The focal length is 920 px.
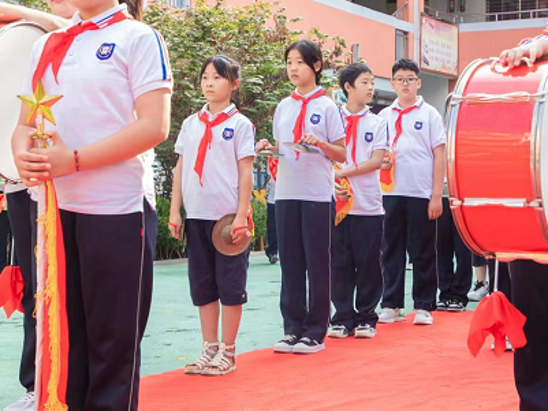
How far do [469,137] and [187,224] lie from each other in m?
2.76

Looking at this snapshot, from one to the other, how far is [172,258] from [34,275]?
8336mm

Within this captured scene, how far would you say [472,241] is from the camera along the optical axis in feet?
9.29

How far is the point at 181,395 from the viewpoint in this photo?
4493 millimetres

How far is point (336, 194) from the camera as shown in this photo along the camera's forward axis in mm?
6451

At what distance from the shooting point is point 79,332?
9.72 ft

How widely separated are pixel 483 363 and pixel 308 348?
1.08 metres

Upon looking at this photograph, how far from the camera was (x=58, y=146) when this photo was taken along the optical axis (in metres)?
2.80

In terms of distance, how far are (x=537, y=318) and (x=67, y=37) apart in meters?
1.81

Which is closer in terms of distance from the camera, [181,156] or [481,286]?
[181,156]

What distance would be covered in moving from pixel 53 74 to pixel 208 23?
9.49 meters

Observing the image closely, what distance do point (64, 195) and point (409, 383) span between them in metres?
2.48

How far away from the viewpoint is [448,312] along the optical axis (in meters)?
7.58

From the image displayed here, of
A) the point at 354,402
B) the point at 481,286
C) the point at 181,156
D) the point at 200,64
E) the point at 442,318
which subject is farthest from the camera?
the point at 200,64

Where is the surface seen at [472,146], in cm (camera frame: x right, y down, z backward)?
(60, -18, -278)

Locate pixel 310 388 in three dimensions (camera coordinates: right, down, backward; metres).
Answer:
(0.18, 0.91, -4.61)

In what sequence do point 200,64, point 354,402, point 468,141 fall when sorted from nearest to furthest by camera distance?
point 468,141 < point 354,402 < point 200,64

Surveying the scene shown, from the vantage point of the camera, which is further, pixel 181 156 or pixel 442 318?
pixel 442 318

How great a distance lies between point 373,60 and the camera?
2097 centimetres

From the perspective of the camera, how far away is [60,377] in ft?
9.20

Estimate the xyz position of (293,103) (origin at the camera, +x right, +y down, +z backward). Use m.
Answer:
(0.12, -0.65, -5.89)

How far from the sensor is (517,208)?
2675 millimetres

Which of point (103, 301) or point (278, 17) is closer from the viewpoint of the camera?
point (103, 301)
